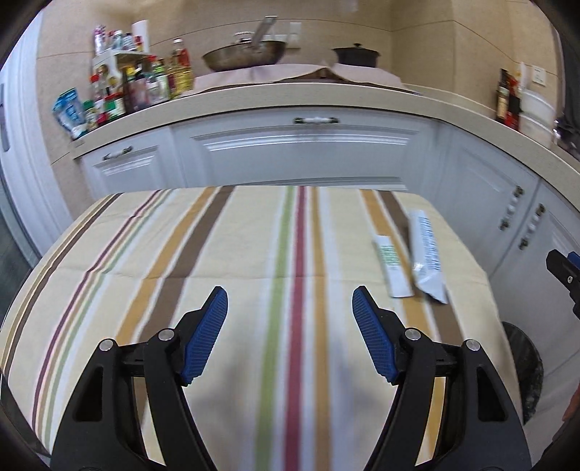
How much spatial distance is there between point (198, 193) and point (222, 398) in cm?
34.9

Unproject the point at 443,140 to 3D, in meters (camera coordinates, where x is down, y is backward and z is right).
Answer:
(-0.300, -0.544, 0.484)

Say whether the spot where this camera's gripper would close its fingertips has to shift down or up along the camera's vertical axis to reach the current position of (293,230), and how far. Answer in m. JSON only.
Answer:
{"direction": "up", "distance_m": 0.040}

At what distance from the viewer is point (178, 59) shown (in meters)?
0.59

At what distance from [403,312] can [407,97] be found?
58.0 cm

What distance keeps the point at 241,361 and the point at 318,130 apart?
0.56 meters

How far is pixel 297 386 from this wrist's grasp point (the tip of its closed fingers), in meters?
0.08

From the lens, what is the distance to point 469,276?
0.21 meters

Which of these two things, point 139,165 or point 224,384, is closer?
point 224,384

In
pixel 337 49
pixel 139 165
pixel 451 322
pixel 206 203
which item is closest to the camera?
pixel 451 322

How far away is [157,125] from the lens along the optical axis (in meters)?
0.47

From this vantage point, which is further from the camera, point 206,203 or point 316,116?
point 316,116

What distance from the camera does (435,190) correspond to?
63.9cm

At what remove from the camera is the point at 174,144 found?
523mm

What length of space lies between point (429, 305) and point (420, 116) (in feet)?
1.96

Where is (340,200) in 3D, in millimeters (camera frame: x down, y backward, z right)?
(-54, -348, 79)

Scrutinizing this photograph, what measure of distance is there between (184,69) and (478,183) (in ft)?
3.47

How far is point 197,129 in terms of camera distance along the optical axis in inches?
20.10

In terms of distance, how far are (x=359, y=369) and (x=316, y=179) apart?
0.56 m

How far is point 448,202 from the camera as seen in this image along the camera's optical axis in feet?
1.91

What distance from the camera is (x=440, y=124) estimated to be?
534mm

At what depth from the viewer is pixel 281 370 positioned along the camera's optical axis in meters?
0.15

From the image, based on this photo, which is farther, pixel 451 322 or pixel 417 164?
pixel 417 164

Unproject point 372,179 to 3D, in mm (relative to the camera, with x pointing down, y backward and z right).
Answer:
(-172, -662, 257)

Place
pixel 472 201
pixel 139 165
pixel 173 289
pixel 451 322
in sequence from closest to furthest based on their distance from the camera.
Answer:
pixel 451 322, pixel 173 289, pixel 472 201, pixel 139 165

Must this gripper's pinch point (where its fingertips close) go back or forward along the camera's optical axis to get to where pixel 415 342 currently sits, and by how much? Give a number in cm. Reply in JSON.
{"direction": "back", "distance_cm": 6.3}

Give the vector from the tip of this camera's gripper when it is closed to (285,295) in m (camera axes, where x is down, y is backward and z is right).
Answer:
(0.024, -0.080, -0.005)
